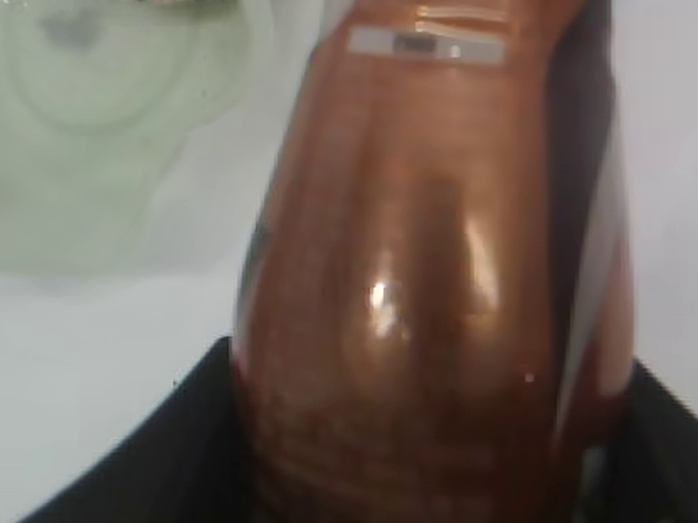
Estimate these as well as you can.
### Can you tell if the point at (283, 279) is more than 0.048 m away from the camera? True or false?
True

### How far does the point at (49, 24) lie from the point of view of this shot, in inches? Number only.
13.3

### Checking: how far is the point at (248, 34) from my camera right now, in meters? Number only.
0.302

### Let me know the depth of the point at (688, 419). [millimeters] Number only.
95

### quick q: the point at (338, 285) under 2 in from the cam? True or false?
False

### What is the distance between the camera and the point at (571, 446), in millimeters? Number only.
93

